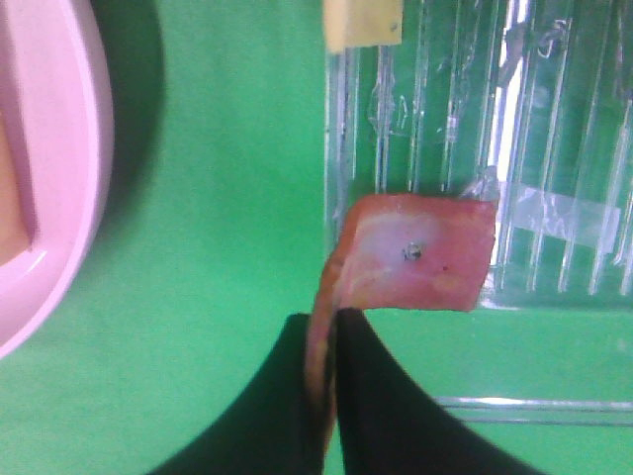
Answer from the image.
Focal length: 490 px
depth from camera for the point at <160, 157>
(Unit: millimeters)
Approximately 174 mm.
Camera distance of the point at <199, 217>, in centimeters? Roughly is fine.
18 cm or so.
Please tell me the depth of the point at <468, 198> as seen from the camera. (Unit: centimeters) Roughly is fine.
17 cm.
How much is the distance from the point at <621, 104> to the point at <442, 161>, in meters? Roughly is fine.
My estimate is 0.06 m.
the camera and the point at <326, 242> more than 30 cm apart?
no
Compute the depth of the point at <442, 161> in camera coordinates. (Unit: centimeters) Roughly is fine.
Around 17 cm.
